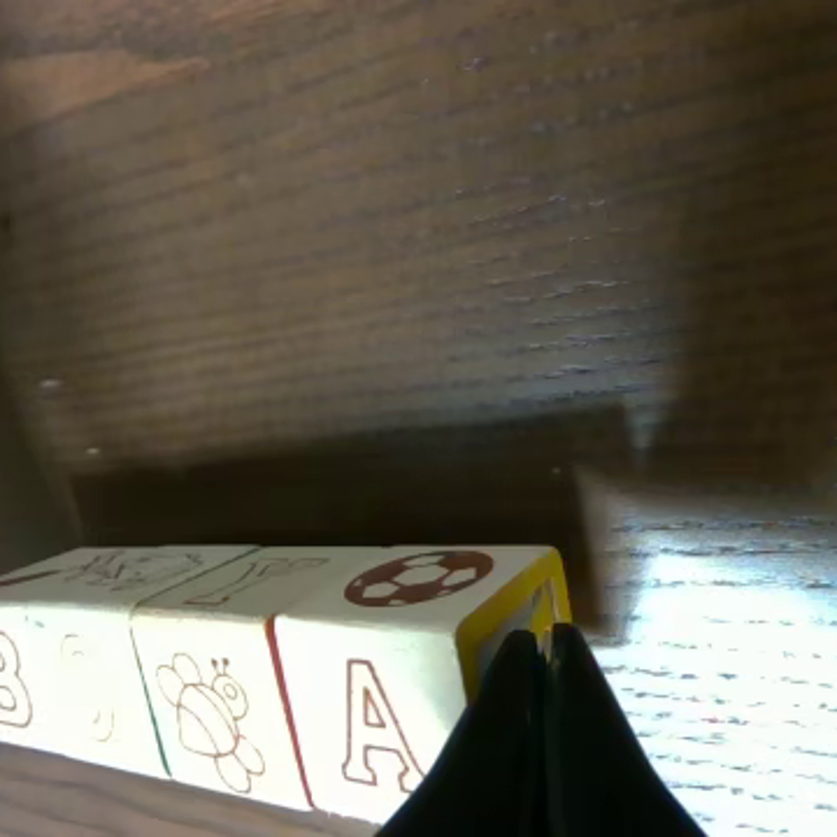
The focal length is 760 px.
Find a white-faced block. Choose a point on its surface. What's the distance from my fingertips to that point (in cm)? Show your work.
Where the fingertips would meet: at (521, 692), depth ~ 9.5 cm
White-faced block: at (36, 624), depth ~ 12.3 cm
Ahead = object depth - fingertip depth = 12.3 - 9.5 = 2.8 cm
Right of the fingertips ~ -8.0 cm
Down from the fingertips ~ 0.0 cm
Total distance = sqrt(ahead**2 + right**2 + down**2) = sqrt(2.8**2 + (-8.0)**2 + 0.0**2) = 8.5 cm
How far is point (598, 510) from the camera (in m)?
0.12
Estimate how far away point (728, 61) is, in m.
0.10
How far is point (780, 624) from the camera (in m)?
0.11
